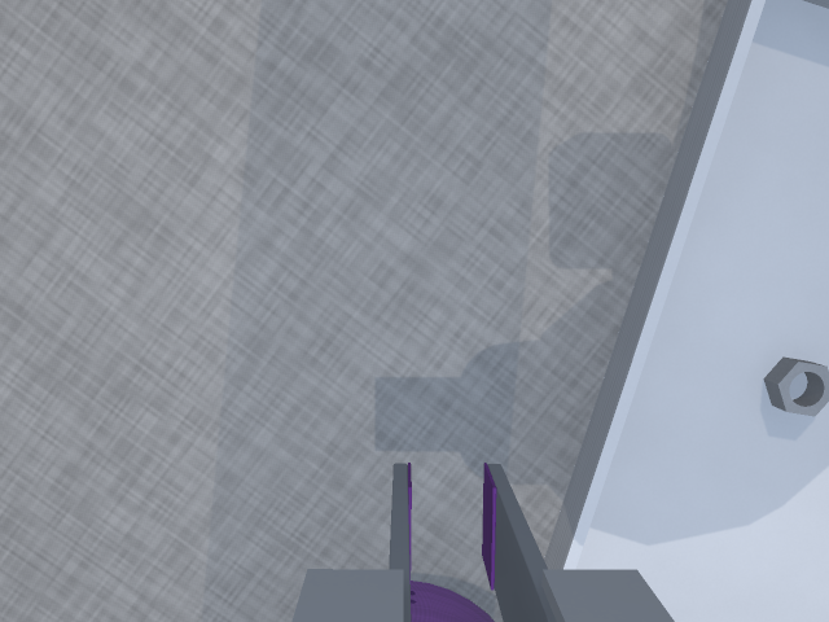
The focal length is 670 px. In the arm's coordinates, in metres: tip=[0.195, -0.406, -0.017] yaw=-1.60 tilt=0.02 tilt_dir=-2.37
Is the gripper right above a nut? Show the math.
Nut: at (811, 394)
Going straight down, the gripper lands at: (429, 420)
Offset right in the picture ≈ 0.120 m
Offset up in the picture ≈ 0.011 m
Picture right, in the arm's axes = (cos(yaw), sin(yaw)) = (cos(-1.60), sin(-1.60)) = (-0.029, -1.000)
Picture up, in the arm's axes = (-sin(yaw), cos(yaw)) = (1.000, -0.029)
Move = offset right · picture right + offset up · picture up = 0.120 · (-0.029, -1.000) + 0.011 · (1.000, -0.029) = (0.008, -0.120) m
New position = tip + move = (0.195, -0.406) + (0.008, -0.120) = (0.203, -0.526) m
Length of the move = √(0.008² + (-0.120)²) = 0.120 m
Lined up (within 0.02 m)? 0.120 ≥ 0.02, so no
